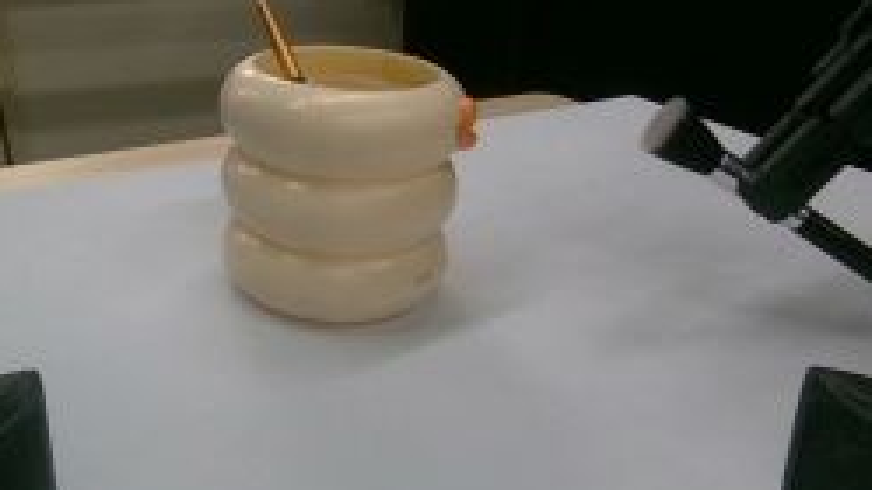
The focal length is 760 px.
Tell me how wide the cup at (348, 138) is.
Answer:
97 millimeters
